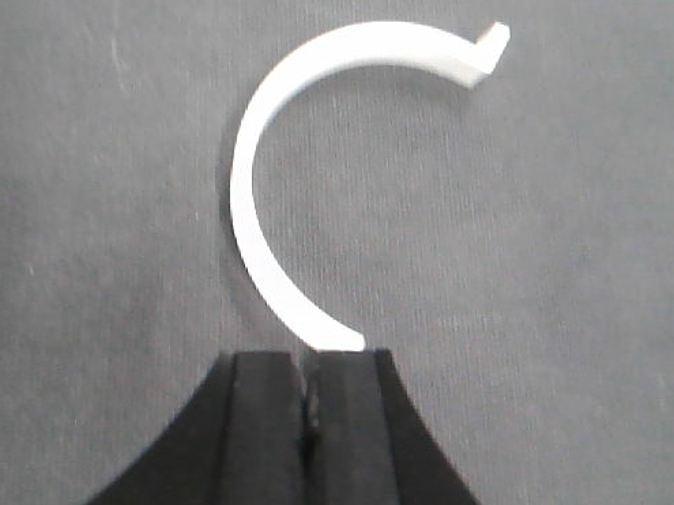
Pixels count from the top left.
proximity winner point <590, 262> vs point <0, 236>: Point <0, 236>
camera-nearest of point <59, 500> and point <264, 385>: Point <264, 385>
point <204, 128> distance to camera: 29.8 cm
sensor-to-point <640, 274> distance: 33.6 cm
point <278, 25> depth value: 31.8 cm
